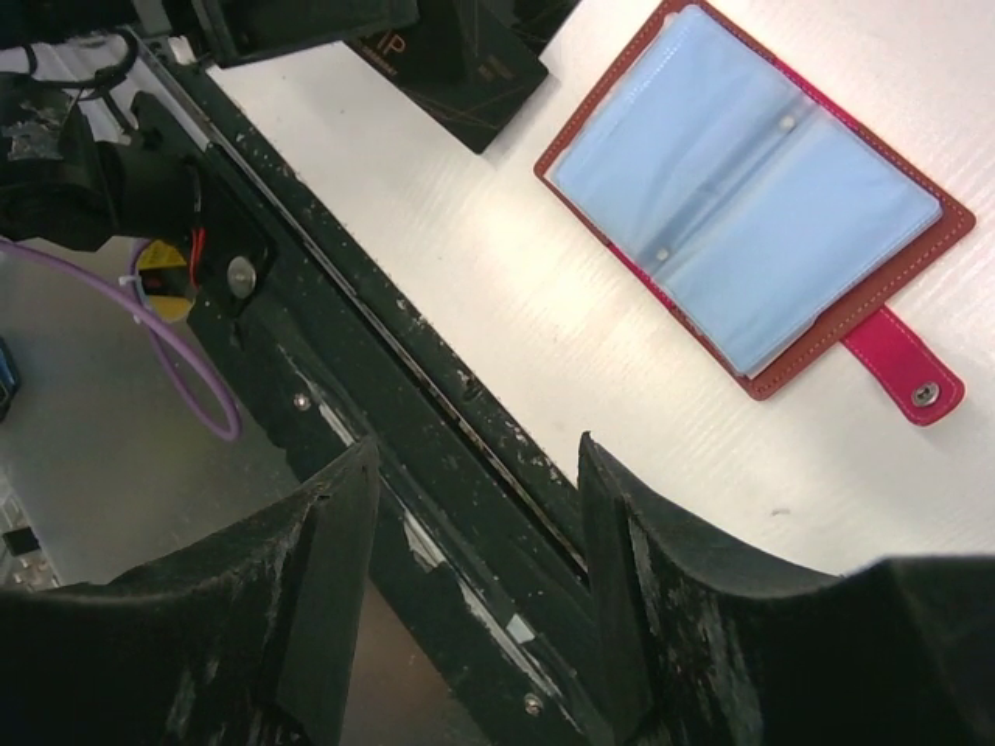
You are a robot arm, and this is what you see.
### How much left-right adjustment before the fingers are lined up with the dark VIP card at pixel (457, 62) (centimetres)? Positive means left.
+1.3

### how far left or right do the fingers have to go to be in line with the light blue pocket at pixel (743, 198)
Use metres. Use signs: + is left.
-0.108

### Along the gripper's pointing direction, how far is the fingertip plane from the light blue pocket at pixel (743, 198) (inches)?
5.5

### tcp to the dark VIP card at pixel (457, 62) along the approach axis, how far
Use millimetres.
218

